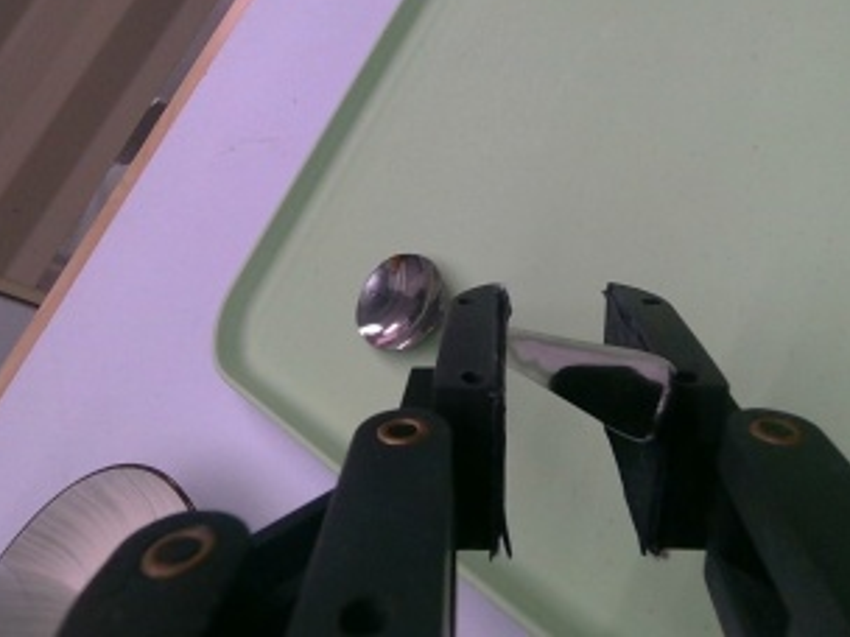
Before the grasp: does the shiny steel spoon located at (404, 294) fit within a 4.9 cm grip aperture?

Yes

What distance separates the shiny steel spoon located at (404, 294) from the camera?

0.211 m

